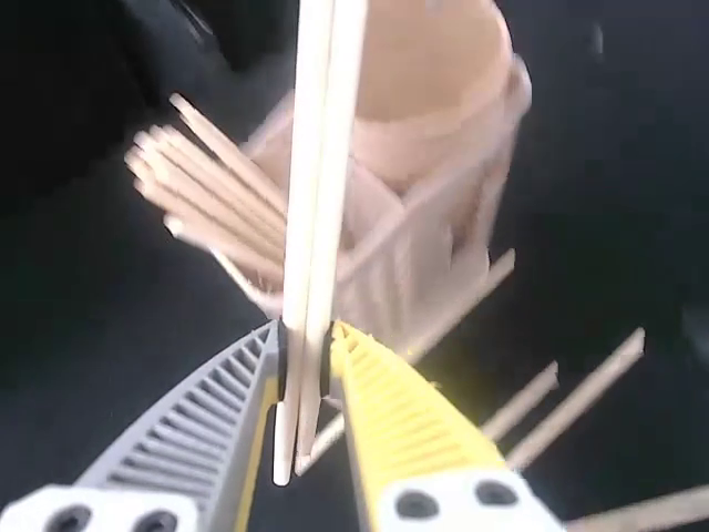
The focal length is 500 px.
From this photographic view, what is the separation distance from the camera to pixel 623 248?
351 mm

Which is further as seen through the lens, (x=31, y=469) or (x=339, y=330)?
(x=31, y=469)

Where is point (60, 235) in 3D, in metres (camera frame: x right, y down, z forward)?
(-0.252, -0.021, 0.453)

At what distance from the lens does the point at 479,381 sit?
0.322 m

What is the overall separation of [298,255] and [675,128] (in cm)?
39.4

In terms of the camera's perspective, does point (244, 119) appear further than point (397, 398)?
Yes

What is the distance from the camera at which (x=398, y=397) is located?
0.100m

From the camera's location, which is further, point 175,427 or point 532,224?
point 532,224

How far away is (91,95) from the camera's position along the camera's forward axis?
0.462 metres

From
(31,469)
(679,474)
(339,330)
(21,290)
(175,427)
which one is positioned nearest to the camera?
(175,427)

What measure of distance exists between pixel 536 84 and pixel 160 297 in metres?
0.363

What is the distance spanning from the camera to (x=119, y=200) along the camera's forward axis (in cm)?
46.2

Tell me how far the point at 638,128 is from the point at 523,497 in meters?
0.409

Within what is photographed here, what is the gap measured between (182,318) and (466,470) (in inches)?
13.28

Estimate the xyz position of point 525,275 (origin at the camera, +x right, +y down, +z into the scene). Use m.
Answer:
(0.129, 0.012, 0.354)

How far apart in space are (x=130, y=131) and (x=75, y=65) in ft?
0.266

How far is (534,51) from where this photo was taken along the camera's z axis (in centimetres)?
45.8

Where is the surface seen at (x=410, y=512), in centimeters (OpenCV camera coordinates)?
(1.0, 3.7, 7.5)

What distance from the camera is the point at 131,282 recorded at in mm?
412

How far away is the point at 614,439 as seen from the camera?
29.2 cm

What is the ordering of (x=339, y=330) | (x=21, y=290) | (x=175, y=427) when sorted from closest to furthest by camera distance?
(x=175, y=427), (x=339, y=330), (x=21, y=290)

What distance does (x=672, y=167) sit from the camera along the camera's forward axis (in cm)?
37.5

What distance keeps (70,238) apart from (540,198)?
39.7cm
